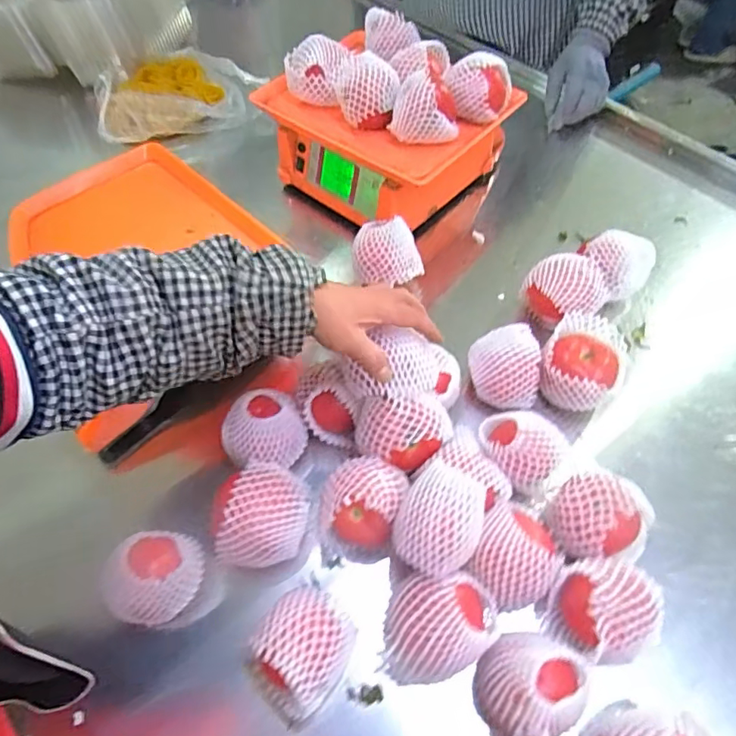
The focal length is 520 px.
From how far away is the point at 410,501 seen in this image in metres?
0.440

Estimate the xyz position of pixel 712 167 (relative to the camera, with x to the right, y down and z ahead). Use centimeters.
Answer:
(51.8, -30.1, 78.8)

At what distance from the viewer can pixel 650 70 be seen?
84.48 inches

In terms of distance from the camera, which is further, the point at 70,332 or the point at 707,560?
the point at 707,560

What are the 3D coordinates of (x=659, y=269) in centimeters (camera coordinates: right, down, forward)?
(38.2, -12.9, 68.8)

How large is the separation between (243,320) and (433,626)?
0.910ft

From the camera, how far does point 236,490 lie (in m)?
0.462

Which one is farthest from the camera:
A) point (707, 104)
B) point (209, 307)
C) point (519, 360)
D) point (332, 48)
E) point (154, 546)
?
point (707, 104)

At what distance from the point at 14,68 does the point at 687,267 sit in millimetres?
1190

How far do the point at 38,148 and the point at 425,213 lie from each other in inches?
32.29

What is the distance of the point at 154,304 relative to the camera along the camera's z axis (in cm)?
37.1

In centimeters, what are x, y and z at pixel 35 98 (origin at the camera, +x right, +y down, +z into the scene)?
(-63.5, -51.3, 100.1)

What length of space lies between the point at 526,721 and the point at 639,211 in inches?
26.79

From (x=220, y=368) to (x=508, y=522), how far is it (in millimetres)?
276

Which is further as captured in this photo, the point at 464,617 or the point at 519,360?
the point at 519,360

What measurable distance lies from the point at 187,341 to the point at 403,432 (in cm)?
20.7

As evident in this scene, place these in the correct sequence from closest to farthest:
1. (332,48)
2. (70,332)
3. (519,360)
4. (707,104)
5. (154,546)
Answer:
(70,332) < (154,546) < (519,360) < (332,48) < (707,104)

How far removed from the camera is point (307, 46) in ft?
2.213

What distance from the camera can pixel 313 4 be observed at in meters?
1.437

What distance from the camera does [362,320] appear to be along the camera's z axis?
45.5 cm

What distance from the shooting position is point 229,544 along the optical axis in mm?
454

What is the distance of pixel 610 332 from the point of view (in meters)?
0.561

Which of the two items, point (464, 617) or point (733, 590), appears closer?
point (464, 617)
